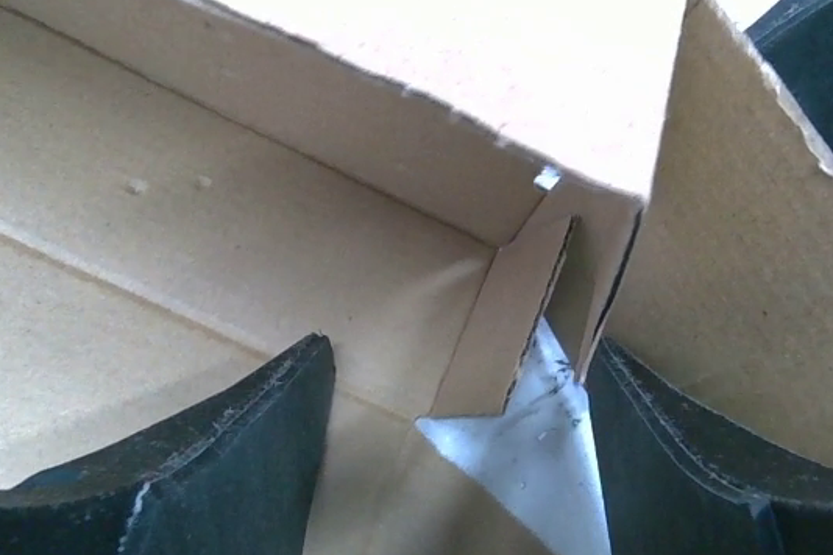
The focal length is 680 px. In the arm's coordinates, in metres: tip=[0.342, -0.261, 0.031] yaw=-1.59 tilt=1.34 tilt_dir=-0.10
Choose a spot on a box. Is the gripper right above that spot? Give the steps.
Box: pixel (164, 172)
Where the gripper would land: (443, 365)
Offset right in the image ≈ -0.068 m
Offset up in the image ≈ 0.041 m
Image right, in the arm's axes = (cos(yaw), sin(yaw)) = (cos(-1.59), sin(-1.59)) = (-0.019, -1.000)
Image up, in the arm's axes = (-sin(yaw), cos(yaw)) = (1.000, -0.019)
Move = offset right × image right + offset up × image up = -0.068 × (-0.019, -1.000) + 0.041 × (1.000, -0.019) = (0.042, 0.067) m
Goal = tip + move = (0.342, -0.261) + (0.042, 0.067) = (0.384, -0.194) m
Distance to move = √(0.042² + 0.067²) = 0.079 m
Lined up (within 0.02 m)? 0.079 ≥ 0.02, so no
